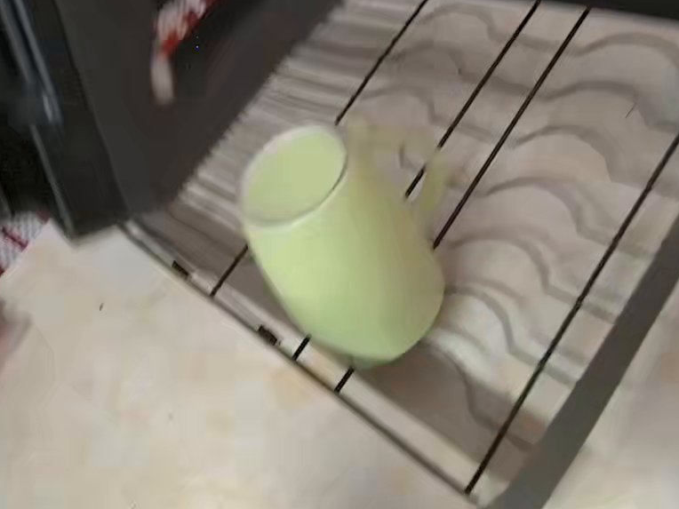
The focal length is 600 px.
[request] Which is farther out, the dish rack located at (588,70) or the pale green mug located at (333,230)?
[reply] the dish rack
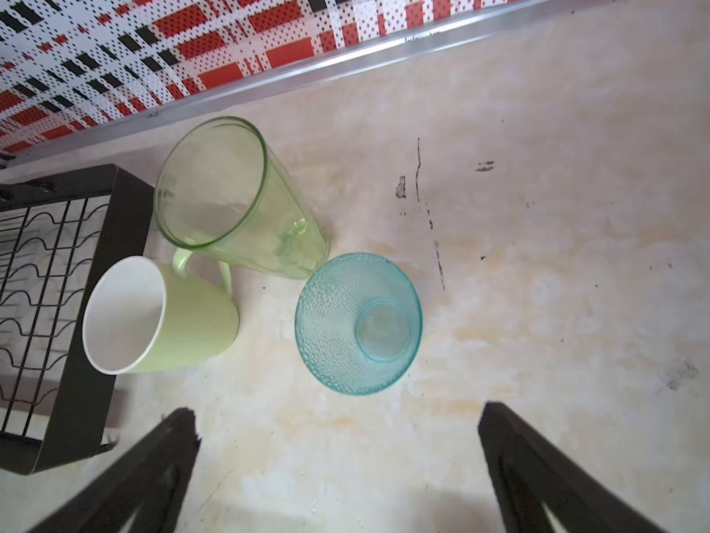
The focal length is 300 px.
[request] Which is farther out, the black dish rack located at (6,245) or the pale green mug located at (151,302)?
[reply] the black dish rack
